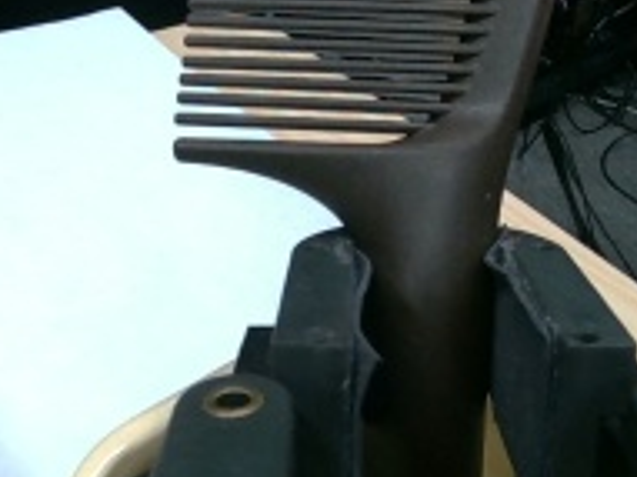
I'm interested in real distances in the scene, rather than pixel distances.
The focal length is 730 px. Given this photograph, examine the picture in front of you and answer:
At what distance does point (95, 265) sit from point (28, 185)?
0.056m

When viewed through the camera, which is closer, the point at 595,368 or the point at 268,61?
the point at 595,368

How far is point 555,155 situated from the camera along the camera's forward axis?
152.4 cm

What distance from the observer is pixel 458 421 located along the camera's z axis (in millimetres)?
93

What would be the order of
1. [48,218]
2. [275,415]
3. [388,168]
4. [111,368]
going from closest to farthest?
[275,415]
[388,168]
[111,368]
[48,218]

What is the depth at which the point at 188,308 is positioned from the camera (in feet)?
0.902

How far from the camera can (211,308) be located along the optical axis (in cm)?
27.6

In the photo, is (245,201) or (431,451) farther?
(245,201)

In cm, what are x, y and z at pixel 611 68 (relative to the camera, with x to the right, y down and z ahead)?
(72.3, -41.8, 174.2)

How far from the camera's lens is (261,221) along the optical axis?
31.5 cm

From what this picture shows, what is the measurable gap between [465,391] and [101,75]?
0.333 meters

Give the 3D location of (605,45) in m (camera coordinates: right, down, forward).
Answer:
(0.699, -0.470, 1.725)

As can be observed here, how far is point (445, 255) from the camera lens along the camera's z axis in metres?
0.091

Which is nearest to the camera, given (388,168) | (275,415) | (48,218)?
(275,415)

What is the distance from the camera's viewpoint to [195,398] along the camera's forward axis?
71mm

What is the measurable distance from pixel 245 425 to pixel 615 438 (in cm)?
3.7

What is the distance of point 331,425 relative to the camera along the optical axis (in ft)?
0.245

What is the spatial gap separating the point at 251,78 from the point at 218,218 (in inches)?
8.70

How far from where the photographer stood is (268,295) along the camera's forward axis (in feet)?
0.934

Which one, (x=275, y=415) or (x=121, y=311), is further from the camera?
(x=121, y=311)

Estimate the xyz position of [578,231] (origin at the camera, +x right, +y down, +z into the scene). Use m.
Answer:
(0.503, -0.013, 1.371)

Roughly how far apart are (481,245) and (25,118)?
0.304 m
